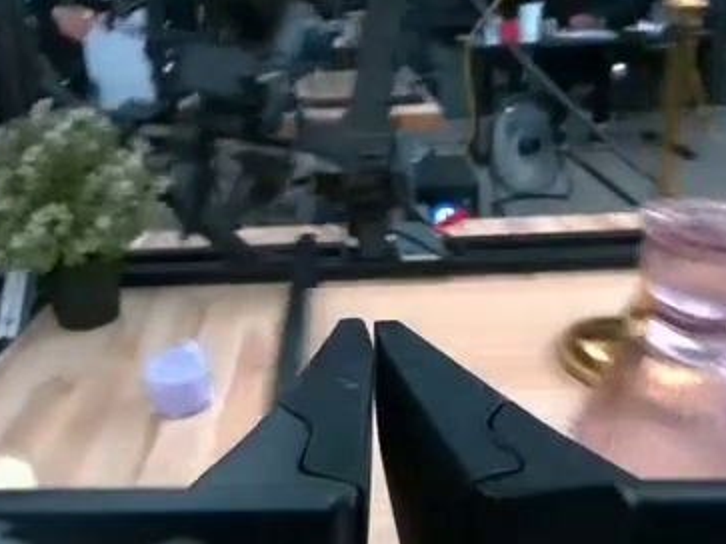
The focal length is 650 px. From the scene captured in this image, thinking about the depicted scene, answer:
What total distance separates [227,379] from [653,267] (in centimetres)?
41.1

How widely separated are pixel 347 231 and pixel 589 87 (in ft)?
12.247

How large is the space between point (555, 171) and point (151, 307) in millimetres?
3198

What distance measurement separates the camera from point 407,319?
1.097ft

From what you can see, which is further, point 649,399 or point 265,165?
point 265,165

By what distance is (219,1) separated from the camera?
456mm

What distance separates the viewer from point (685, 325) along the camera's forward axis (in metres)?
0.205

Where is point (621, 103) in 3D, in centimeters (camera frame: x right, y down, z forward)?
(161.4, -106.5, 415.6)

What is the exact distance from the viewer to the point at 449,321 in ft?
1.086

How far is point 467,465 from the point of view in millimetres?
66

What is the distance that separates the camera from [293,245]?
78.0 cm

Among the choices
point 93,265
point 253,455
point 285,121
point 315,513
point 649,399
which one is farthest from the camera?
point 93,265

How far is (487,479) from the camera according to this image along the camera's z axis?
2.47 inches

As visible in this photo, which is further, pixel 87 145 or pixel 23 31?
pixel 23 31

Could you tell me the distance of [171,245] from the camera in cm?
81.4

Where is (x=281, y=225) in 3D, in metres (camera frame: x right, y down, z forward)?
(-0.112, -0.064, 0.882)

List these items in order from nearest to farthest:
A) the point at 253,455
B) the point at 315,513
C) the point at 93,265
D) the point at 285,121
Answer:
the point at 315,513
the point at 253,455
the point at 285,121
the point at 93,265

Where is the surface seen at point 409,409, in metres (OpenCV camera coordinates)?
(0.006, 0.017, 0.083)

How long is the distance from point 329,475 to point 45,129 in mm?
572

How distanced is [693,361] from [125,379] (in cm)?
46.9

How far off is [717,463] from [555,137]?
3566mm

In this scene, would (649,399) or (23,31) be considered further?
(23,31)

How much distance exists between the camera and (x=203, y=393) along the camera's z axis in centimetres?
51.0
